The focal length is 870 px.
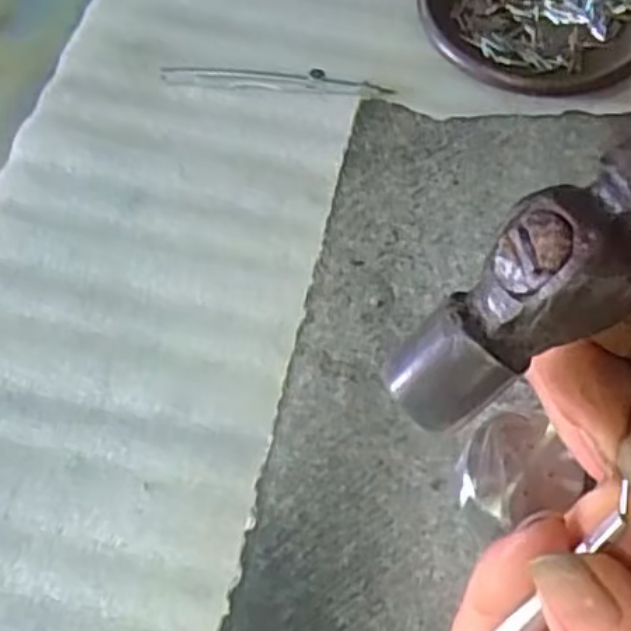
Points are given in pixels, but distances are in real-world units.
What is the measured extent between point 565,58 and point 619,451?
0.945 ft

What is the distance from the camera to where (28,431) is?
0.333 metres

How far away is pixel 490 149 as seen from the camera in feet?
1.044

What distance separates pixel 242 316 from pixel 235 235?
0.131ft

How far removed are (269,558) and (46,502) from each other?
0.348 feet

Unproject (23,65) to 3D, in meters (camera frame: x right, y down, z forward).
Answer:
(-0.138, -0.119, 0.421)

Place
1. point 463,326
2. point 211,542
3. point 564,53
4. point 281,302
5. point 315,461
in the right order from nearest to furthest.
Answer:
point 463,326 → point 315,461 → point 211,542 → point 281,302 → point 564,53

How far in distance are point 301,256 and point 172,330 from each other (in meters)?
0.060

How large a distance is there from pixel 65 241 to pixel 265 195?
0.280 feet

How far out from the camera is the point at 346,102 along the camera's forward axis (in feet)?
1.304

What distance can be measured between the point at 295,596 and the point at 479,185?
0.509 ft

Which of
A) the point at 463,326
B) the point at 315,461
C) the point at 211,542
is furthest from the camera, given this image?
the point at 211,542

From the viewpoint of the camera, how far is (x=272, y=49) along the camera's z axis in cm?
41.6

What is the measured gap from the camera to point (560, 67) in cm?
39.9

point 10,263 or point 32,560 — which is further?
point 10,263

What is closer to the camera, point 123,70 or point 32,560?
point 32,560

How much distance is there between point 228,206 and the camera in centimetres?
37.9

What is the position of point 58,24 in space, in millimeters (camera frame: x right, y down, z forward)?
(-125, -143, 432)

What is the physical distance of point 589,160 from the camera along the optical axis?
31.5 centimetres

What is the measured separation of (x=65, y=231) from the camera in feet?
1.227

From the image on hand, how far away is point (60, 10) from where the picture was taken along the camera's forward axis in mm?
435

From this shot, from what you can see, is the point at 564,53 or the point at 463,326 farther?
the point at 564,53

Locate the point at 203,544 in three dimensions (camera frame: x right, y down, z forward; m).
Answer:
(-0.038, 0.079, 0.310)
